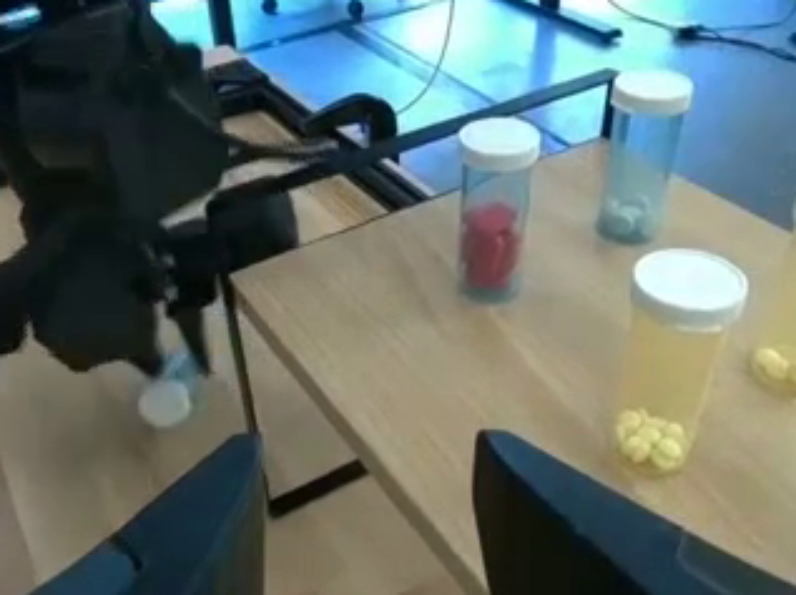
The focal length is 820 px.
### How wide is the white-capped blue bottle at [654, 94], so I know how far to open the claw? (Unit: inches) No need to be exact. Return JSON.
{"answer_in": 1}

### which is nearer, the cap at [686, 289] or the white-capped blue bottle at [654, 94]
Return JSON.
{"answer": "cap"}

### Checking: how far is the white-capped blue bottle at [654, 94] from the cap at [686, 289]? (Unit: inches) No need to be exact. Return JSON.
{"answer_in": 5}

